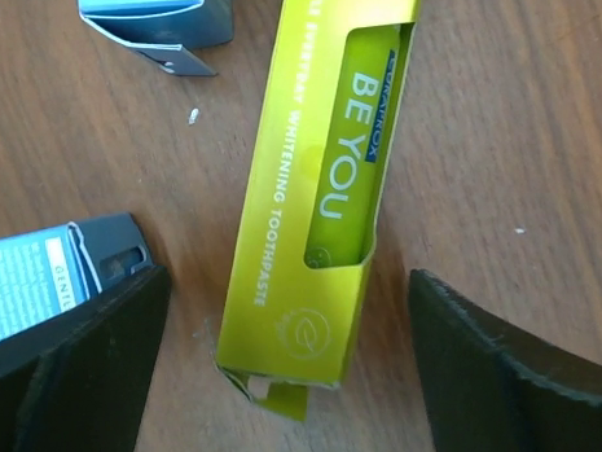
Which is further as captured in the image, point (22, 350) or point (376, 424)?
point (376, 424)

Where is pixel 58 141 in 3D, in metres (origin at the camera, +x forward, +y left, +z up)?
(0.166, 0.080, 0.028)

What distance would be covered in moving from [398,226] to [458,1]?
2.89 inches

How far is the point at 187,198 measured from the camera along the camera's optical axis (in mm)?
165

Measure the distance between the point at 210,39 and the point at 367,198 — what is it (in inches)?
2.66

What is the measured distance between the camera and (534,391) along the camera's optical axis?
6.8 centimetres

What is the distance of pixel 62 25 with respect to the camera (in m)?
0.16

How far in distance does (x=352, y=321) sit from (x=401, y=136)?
63 millimetres

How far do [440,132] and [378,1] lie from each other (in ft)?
0.17

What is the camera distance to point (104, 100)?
16.3 cm

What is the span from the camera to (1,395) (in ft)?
0.23

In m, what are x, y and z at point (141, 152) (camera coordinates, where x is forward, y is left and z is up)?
(0.165, 0.052, 0.024)

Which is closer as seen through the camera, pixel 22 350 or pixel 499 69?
pixel 22 350

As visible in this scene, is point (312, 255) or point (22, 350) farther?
point (312, 255)

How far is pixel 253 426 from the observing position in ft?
0.57

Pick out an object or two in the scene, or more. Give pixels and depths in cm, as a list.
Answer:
- yellow toothpaste [321, 140]: 12.4 cm

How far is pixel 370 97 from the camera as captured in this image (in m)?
0.13

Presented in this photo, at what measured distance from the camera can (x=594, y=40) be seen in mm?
152
